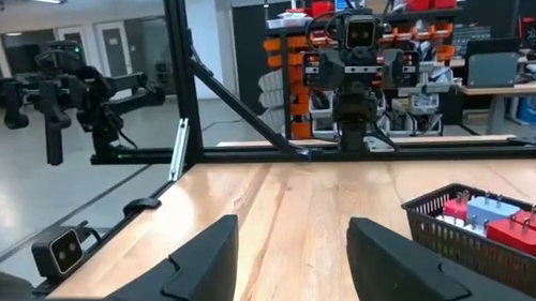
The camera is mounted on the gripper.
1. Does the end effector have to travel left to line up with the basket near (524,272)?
no
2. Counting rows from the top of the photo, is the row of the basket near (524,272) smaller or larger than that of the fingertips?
larger
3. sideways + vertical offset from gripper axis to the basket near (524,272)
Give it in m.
right 0.238 m and down 0.147 m
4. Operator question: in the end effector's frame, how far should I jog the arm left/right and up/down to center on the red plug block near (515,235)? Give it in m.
right 0.242 m and down 0.123 m
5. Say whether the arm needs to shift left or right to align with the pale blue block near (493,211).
right
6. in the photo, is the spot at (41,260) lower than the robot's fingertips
yes
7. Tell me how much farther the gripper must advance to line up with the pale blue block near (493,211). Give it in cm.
24.7 cm
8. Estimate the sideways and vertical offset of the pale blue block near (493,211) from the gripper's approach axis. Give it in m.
right 0.253 m and down 0.123 m
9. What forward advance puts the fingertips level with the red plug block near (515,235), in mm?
197 mm
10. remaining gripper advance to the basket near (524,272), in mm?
169 mm
